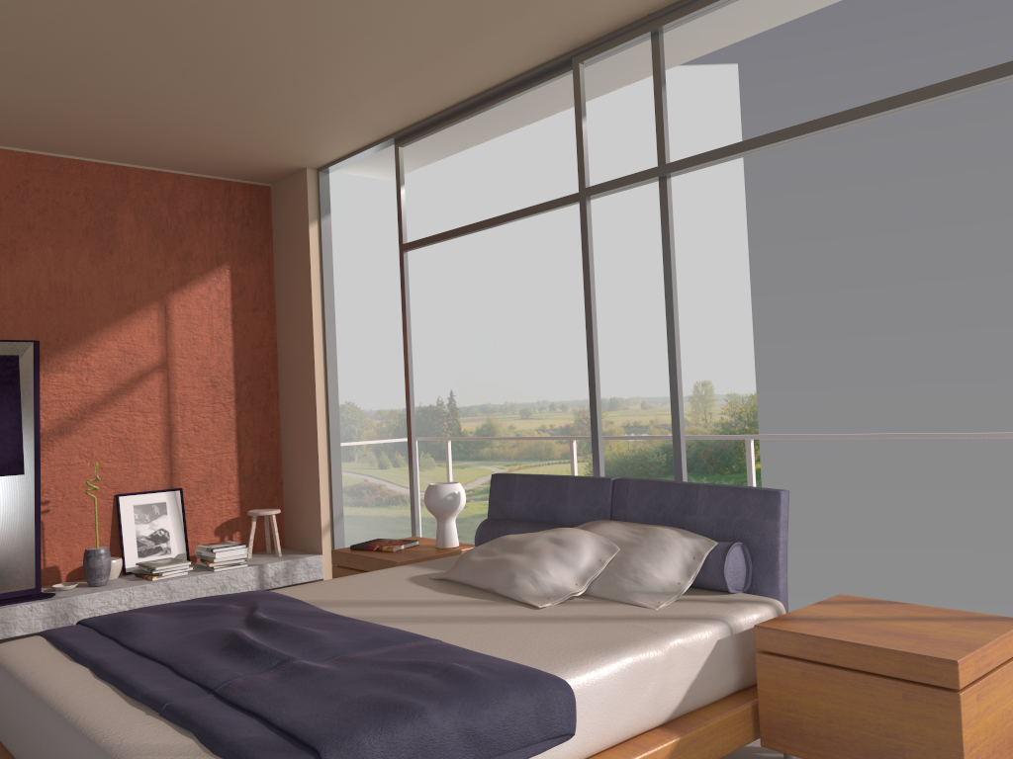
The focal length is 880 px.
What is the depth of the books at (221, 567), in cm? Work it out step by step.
Edge pixels: (195, 566), (247, 566)
Real size: about 36.2 cm
Size in pixels = 247 - 195 = 52 px
Distance = focal length * real size / size in pixels = 880 * 36.2 / 52 = 612.6 cm
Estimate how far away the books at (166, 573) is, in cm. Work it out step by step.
Edge pixels: (132, 574), (193, 569)
Real size: about 41.2 cm
Size in pixels = sqrt((193 - 132)^2 + (574 - 569)^2) = 61 px
Distance = focal length * real size / size in pixels = 880 * 41.2 / 61 = 594.4 cm
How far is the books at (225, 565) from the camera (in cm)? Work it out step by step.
Edge pixels: (197, 564), (247, 565)
Real size: about 35.5 cm
Size in pixels = sqrt((247 - 197)^2 + (565 - 564)^2) = 50 px
Distance = focal length * real size / size in pixels = 880 * 35.5 / 50 = 624.8 cm
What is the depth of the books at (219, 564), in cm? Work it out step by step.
Edge pixels: (199, 563), (247, 563)
Real size: about 33.7 cm
Size in pixels = 247 - 199 = 48 px
Distance = focal length * real size / size in pixels = 880 * 33.7 / 48 = 617.8 cm
